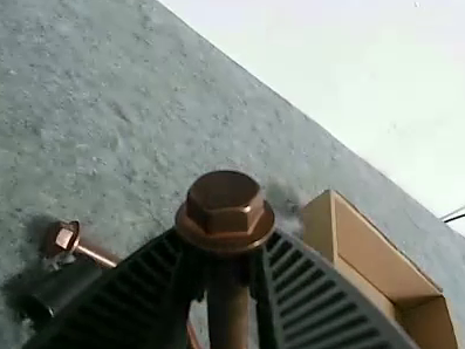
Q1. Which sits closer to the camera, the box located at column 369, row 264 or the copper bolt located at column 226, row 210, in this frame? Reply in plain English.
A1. Looking at the box located at column 369, row 264 and the copper bolt located at column 226, row 210, the camera sits closer to the copper bolt.

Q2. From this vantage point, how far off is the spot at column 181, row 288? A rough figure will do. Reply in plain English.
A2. The estimated depth of the spot at column 181, row 288 from the camera is 111 mm.

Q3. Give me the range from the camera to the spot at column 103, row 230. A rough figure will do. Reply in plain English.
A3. Measured from the camera, the spot at column 103, row 230 is 263 mm away.

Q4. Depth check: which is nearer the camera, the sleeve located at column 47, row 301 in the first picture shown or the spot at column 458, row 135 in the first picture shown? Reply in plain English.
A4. For the sleeve located at column 47, row 301 in the first picture shown versus the spot at column 458, row 135 in the first picture shown, closer to the camera is the sleeve located at column 47, row 301 in the first picture shown.

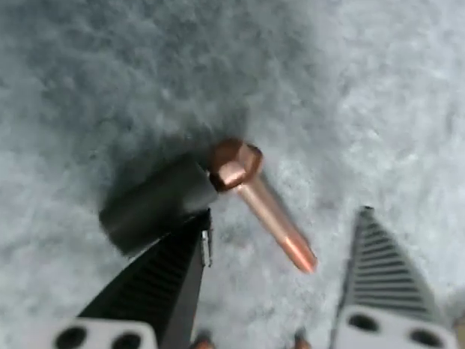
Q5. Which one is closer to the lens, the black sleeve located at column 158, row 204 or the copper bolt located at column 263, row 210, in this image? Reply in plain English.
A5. Comparing the black sleeve located at column 158, row 204 and the copper bolt located at column 263, row 210, the smaller distance from the camera belongs to the black sleeve.

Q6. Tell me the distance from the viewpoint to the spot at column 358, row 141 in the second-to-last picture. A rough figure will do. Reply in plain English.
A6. From where the picture was taken, the spot at column 358, row 141 in the second-to-last picture is about 617 mm away.

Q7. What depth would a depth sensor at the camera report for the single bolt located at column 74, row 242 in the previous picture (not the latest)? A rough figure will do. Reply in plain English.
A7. As far as I can tell, the single bolt located at column 74, row 242 in the previous picture (not the latest) is 225 mm from the camera.

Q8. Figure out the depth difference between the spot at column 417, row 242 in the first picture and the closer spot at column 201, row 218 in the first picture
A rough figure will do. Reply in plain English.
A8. The distance from the camera to the spot at column 417, row 242 in the first picture exceeds that to the spot at column 201, row 218 in the first picture by 502 mm.

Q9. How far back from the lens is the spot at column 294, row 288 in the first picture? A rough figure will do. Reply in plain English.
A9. Relative to the camera, the spot at column 294, row 288 in the first picture sits at a depth of 102 mm.

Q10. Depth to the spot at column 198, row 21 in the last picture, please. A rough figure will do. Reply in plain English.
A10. Measured from the camera, the spot at column 198, row 21 in the last picture is 106 mm away.

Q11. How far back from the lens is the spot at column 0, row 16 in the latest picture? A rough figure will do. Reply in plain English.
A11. The spot at column 0, row 16 in the latest picture sits 86 mm from the camera.

